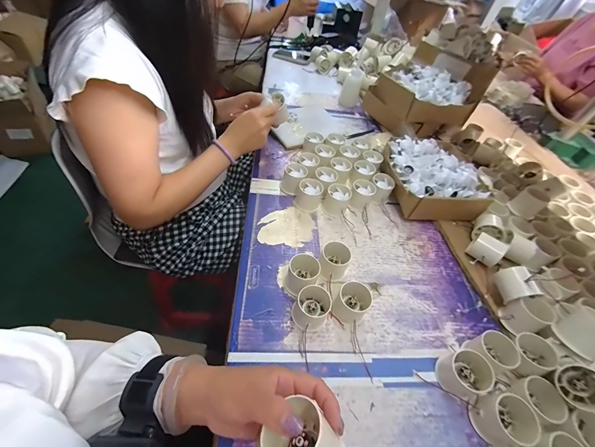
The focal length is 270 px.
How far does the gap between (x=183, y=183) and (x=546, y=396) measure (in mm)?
661

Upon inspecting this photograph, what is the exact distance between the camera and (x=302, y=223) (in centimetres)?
55.6

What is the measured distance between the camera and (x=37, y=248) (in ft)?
4.128

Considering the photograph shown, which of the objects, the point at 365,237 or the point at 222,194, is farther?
the point at 222,194

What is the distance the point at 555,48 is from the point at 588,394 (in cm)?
180.9

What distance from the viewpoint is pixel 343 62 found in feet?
3.381

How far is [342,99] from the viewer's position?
912 mm

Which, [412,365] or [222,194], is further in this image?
[222,194]

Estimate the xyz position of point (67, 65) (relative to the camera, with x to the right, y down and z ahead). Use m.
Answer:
(-0.309, -0.212, 0.357)

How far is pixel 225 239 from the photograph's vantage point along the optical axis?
646mm

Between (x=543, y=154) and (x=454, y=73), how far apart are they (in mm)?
426

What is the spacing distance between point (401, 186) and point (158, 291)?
883 millimetres

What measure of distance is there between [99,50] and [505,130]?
122.2 cm

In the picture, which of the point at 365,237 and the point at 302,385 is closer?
the point at 302,385

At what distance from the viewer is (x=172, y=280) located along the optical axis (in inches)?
38.16

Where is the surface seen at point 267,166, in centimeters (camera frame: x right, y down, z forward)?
(-7.4, -14.2, 66.0)

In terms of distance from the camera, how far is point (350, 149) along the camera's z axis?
0.687m

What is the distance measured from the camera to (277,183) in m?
0.629

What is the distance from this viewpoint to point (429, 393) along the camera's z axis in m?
0.374

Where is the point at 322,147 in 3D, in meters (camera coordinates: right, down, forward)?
(0.062, -0.188, 0.661)

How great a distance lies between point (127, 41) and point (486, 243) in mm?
677

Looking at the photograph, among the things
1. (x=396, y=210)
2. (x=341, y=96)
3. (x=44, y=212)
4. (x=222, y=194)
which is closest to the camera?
(x=396, y=210)

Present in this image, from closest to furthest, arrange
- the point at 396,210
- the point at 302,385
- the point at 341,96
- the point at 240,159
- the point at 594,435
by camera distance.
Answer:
the point at 302,385 < the point at 594,435 < the point at 396,210 < the point at 240,159 < the point at 341,96
